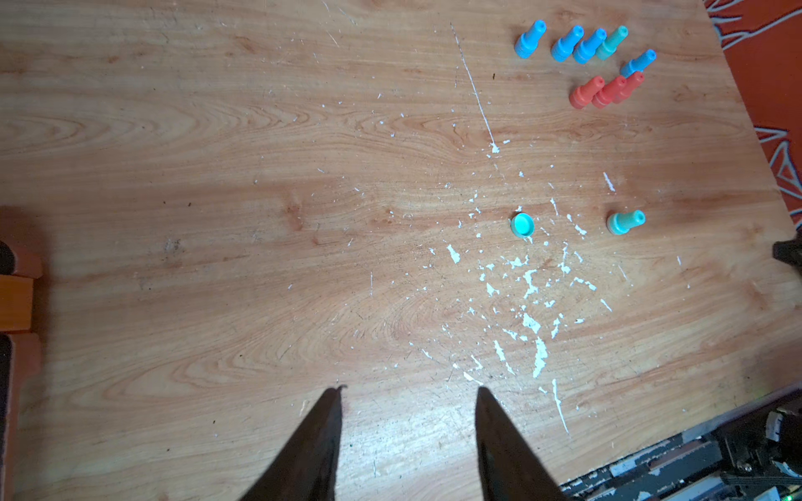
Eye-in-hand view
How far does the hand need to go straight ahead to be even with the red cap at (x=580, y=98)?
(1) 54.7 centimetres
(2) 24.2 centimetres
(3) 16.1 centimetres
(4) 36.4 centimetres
4
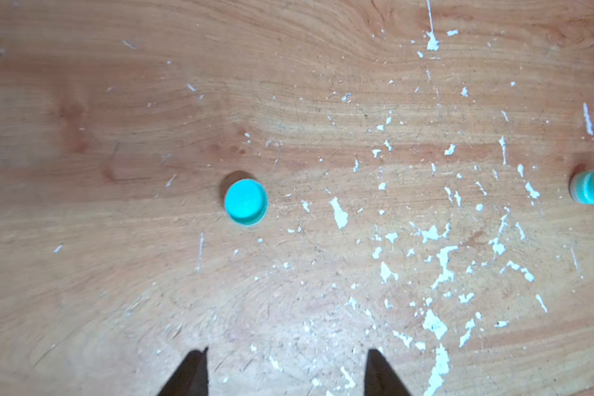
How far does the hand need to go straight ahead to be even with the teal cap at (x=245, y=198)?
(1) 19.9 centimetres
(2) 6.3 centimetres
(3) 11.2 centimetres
3
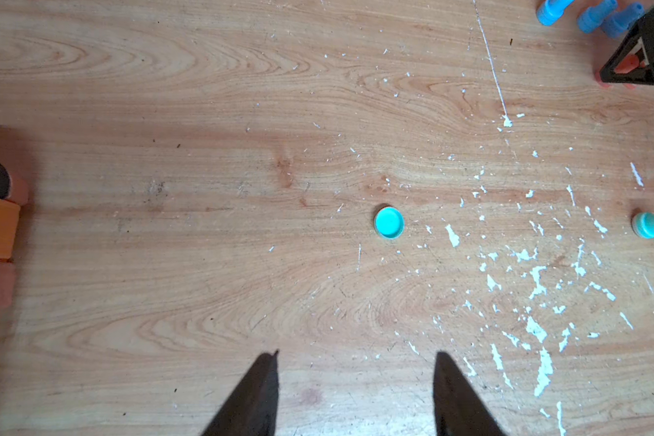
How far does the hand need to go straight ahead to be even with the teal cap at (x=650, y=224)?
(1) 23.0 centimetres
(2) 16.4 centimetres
1
